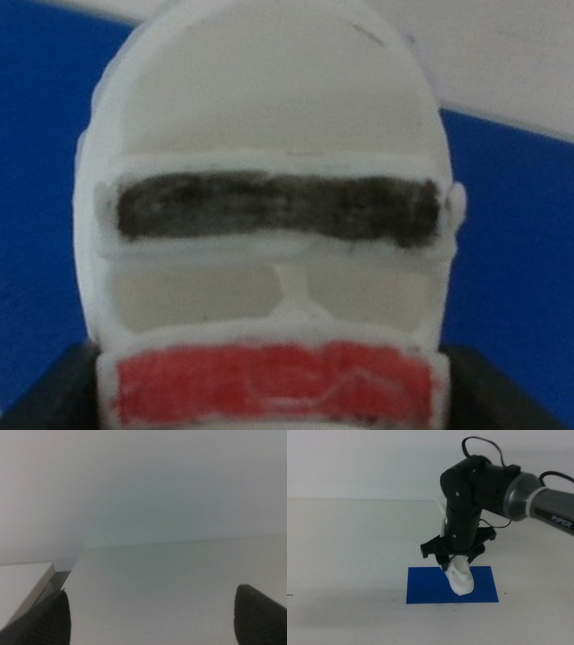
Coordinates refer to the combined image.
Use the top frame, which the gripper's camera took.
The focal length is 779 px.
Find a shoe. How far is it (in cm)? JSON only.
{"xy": [261, 241], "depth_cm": 9.5}
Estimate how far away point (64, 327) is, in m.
0.183
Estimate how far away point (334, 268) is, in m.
0.097
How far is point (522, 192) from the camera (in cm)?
18.3
